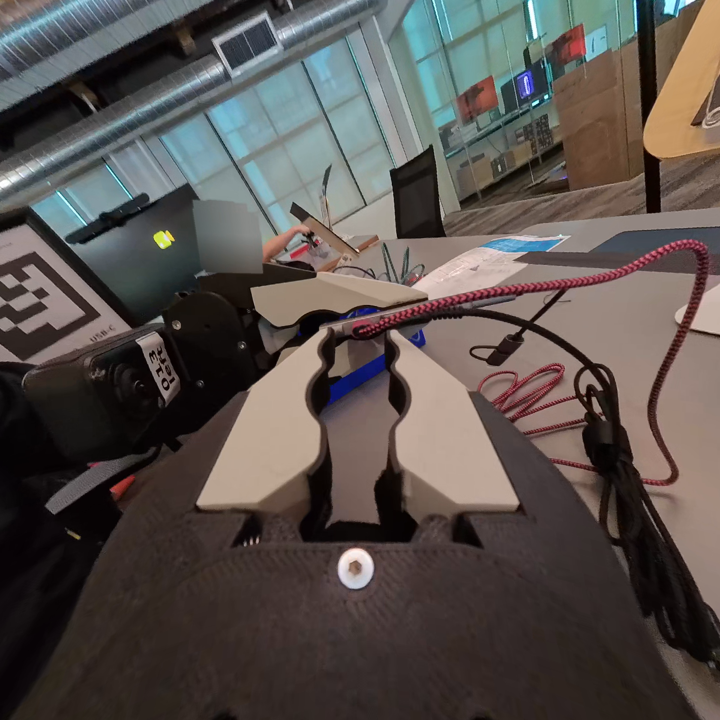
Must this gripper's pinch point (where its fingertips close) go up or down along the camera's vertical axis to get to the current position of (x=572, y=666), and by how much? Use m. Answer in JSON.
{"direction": "down", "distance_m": 0.055}

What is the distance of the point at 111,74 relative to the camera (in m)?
3.41

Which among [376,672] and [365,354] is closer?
[376,672]

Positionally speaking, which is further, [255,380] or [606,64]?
[606,64]

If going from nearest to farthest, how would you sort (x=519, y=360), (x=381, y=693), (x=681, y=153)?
(x=381, y=693) < (x=681, y=153) < (x=519, y=360)

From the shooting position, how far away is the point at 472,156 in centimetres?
466.7

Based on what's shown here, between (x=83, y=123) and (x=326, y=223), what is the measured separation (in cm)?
328.0

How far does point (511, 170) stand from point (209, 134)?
4556 millimetres

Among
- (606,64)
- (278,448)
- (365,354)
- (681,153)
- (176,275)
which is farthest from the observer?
(176,275)

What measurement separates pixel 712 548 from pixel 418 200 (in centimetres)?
173.9

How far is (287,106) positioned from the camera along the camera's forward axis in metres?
4.38

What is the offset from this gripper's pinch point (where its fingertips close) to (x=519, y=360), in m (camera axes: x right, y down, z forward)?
(0.202, 0.015, 0.232)

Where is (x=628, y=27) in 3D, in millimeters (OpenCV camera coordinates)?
(3291, -4072, 3701)

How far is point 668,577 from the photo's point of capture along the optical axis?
0.523 ft

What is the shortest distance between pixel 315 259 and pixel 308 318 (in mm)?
2032

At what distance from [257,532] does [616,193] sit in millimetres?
3528

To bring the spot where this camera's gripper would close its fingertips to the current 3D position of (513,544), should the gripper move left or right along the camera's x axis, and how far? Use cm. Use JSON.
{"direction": "right", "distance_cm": 2.8}

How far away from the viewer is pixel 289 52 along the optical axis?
11.898 feet

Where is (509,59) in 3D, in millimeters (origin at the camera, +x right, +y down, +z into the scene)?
(2231, -4498, 4521)

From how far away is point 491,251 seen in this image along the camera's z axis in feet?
2.40

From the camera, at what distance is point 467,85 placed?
4.55 metres

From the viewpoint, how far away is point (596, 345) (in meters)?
0.34

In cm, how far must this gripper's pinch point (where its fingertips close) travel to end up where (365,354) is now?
2.8

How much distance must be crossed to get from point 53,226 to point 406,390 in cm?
593.0

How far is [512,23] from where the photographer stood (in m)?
4.38

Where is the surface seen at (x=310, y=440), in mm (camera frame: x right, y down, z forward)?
(-13, 21, 77)
